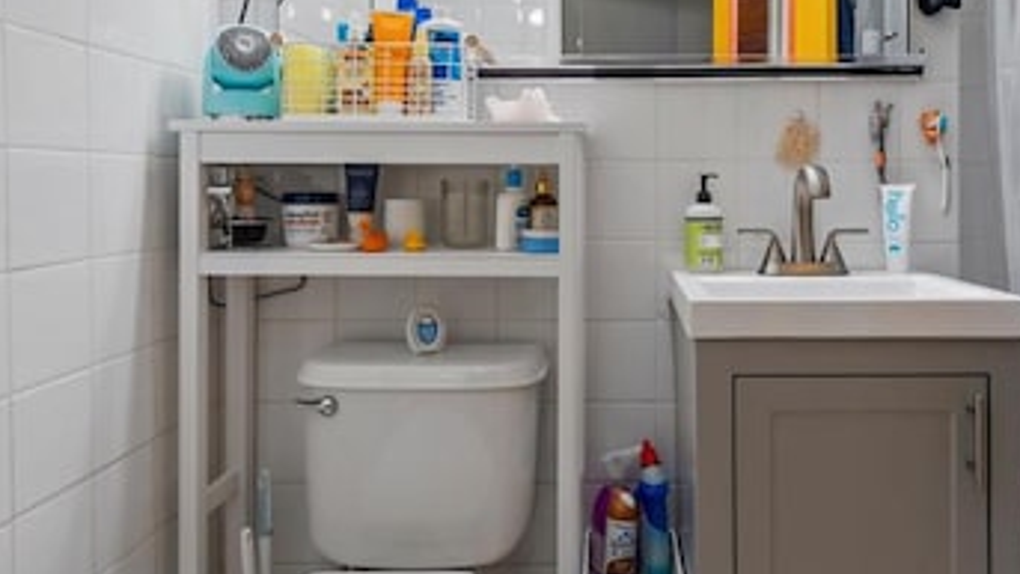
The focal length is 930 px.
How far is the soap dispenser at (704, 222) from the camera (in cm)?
168.6
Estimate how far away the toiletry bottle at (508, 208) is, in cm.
162.2
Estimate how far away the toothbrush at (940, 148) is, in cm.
175.8
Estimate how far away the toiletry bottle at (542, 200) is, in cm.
162.9
